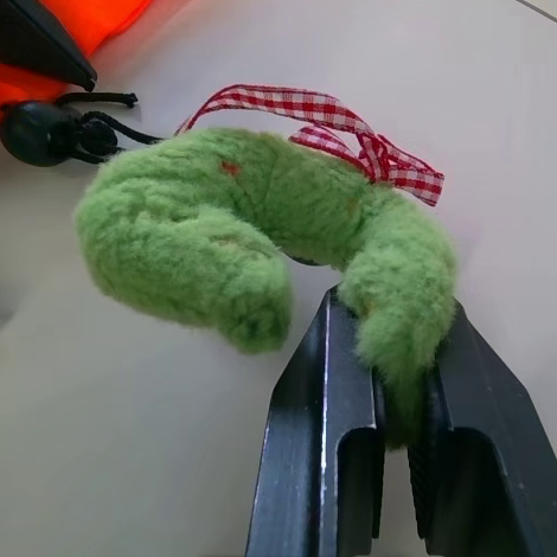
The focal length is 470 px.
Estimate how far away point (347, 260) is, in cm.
9.1
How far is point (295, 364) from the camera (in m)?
0.07
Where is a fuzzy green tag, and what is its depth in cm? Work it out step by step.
Location: (258, 237)
Edges: (97, 172), (449, 328)
Size in the image = √((449 − 97)² + (328 − 172)²) = 385 px
Actual size ≈ 6.1 cm
Depth = focal length × actual size ÷ size in the image = 470 × 6.1 ÷ 385 = 7.4 cm
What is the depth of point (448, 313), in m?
0.07
